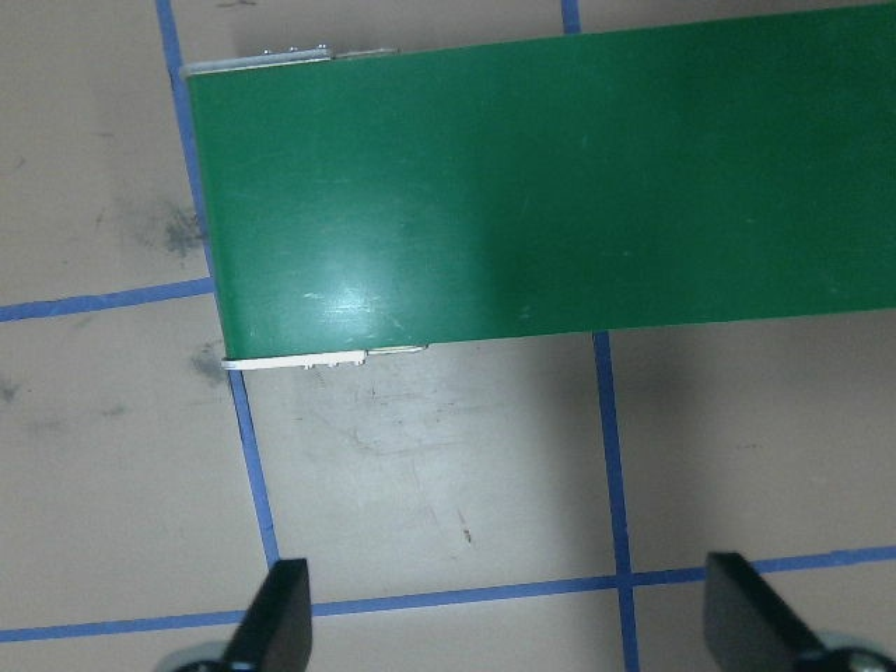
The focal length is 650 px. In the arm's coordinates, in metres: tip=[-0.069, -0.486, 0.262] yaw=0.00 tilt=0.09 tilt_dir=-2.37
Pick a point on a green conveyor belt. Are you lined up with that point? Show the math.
Green conveyor belt: pixel (560, 182)
Where the gripper would land: (498, 356)
Error right in the image ≈ 0.032 m
Error up in the image ≈ 0.106 m
Image right, in the arm's axes = (cos(yaw), sin(yaw)) = (cos(0.00), sin(0.00)) = (1.000, 0.000)
Image up, in the arm's axes = (-sin(yaw), cos(yaw)) = (0.000, 1.000)
Move = error right × image right + error up × image up = 0.032 × (1.000, 0.000) + 0.106 × (0.000, 1.000) = (0.032, 0.106) m
New position = tip + move = (-0.069, -0.486) + (0.032, 0.106) = (-0.037, -0.380) m
Distance to move = √(0.032² + 0.106²) = 0.111 m
Lined up (within 0.02 m)? 0.111 ≥ 0.02, so no
